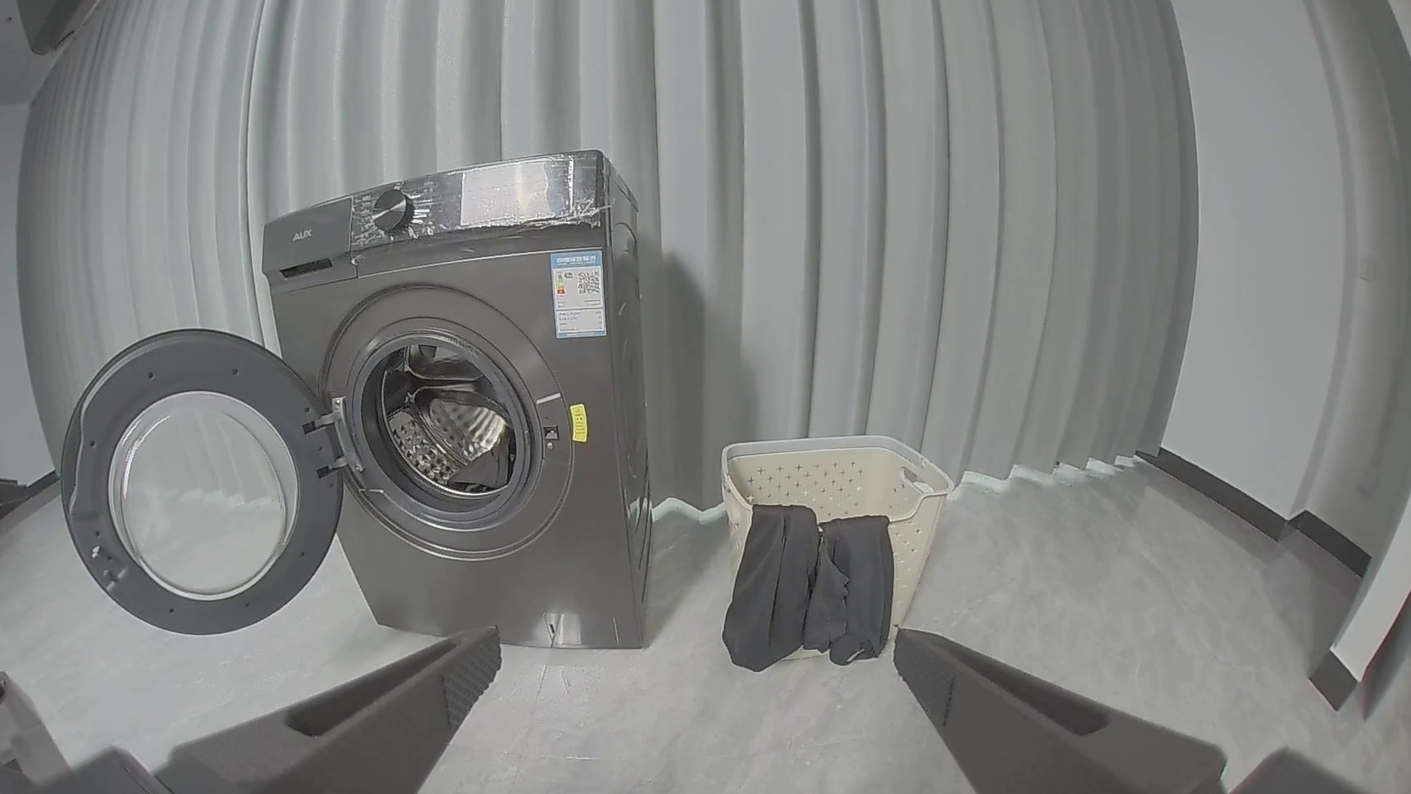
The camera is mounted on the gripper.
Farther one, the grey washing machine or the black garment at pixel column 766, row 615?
The grey washing machine.
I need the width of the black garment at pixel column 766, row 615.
114 mm.
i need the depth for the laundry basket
869 mm.
